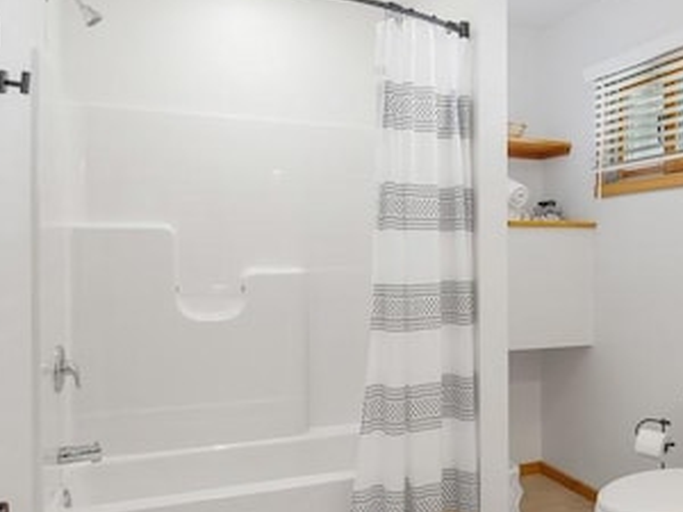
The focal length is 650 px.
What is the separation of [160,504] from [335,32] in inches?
89.1

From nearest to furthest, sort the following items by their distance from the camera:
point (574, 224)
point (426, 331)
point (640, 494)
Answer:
point (640, 494), point (426, 331), point (574, 224)

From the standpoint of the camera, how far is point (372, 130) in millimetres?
3320

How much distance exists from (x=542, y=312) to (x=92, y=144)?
212 centimetres

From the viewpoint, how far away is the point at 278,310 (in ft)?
10.3

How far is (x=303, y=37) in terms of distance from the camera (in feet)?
10.8

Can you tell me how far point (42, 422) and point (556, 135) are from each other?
2641mm

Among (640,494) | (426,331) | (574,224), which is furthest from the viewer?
(574,224)

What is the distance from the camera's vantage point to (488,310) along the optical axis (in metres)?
2.46

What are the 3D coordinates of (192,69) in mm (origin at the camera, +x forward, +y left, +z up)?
(3166, 647, 860)

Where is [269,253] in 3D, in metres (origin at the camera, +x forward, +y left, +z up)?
(3.19, 0.31, 0.01)

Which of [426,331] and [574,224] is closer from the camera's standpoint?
[426,331]

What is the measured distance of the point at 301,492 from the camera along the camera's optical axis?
237 centimetres

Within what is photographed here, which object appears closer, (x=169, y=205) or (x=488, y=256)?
(x=488, y=256)

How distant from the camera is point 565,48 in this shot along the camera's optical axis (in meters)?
3.29

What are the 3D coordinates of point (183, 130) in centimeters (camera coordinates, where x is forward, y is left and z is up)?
(311, 67, 56)

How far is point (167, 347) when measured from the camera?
3.00 metres

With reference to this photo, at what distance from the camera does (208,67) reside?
3184mm

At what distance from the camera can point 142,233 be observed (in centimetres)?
299

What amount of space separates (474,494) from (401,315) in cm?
75

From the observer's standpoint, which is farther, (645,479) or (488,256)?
(488,256)

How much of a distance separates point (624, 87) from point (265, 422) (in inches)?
89.5

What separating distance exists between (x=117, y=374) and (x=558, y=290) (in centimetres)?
197
